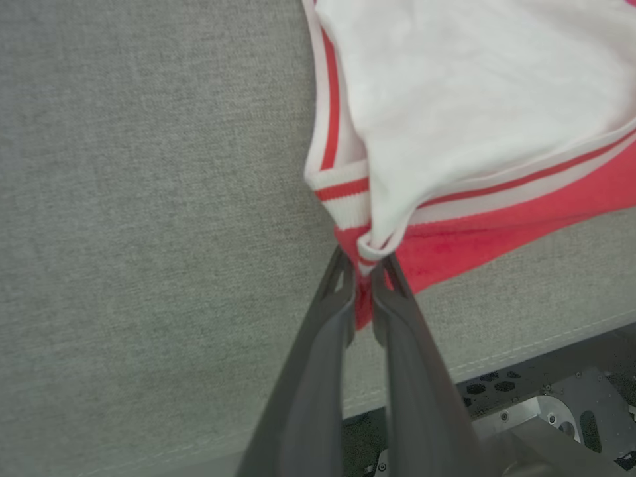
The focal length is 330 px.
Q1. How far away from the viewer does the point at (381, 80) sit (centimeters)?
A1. about 11.6 centimeters

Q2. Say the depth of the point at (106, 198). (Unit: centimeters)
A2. about 11.8 centimeters

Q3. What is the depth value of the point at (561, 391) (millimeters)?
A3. about 340 millimeters

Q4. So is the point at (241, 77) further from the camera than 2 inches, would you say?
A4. yes

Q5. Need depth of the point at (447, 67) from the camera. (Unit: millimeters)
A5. about 118 millimeters

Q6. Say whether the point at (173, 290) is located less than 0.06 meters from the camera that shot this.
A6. no

